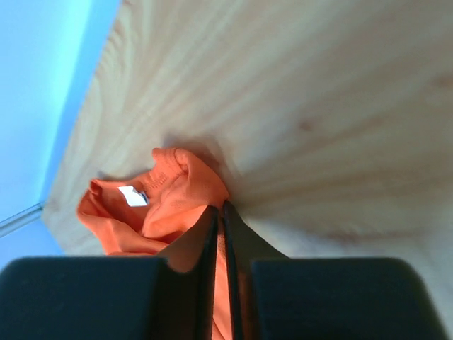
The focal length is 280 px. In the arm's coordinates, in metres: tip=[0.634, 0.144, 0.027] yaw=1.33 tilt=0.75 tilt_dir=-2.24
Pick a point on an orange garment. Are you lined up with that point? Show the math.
Orange garment: pixel (181, 185)
Where the gripper would land if lowered straight down: (225, 203)
Offset right in the picture ~ -0.023 m
Offset up in the picture ~ 0.008 m
Picture right, in the arm's axes = (cos(yaw), sin(yaw)) = (cos(1.33), sin(1.33)) = (0.238, 0.971)
Picture up, in the arm's axes = (-sin(yaw), cos(yaw)) = (-0.971, 0.238)
Move = offset right * picture right + offset up * picture up = -0.023 * (0.238, 0.971) + 0.008 * (-0.971, 0.238) = (-0.013, -0.020) m
Goal = tip + move = (0.634, 0.144) + (-0.013, -0.020) = (0.621, 0.124) m
Distance to move = sqrt((-0.013)**2 + (-0.020)**2) = 0.024 m
Lined up (within 0.02 m)? 0.024 >= 0.02, so no
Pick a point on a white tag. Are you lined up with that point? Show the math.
White tag: pixel (136, 198)
Where the gripper would land if lowered straight down: (225, 203)
Offset right in the picture ~ -0.076 m
Offset up in the picture ~ -0.029 m
Picture right, in the arm's axes = (cos(yaw), sin(yaw)) = (cos(1.33), sin(1.33)) = (0.238, 0.971)
Picture up, in the arm's axes = (-sin(yaw), cos(yaw)) = (-0.971, 0.238)
Move = offset right * picture right + offset up * picture up = -0.076 * (0.238, 0.971) + (-0.029) * (-0.971, 0.238) = (0.010, -0.081) m
Goal = tip + move = (0.634, 0.144) + (0.010, -0.081) = (0.644, 0.063) m
Distance to move = sqrt(0.010**2 + (-0.081)**2) = 0.082 m
Lined up (within 0.02 m)? 0.082 >= 0.02, so no
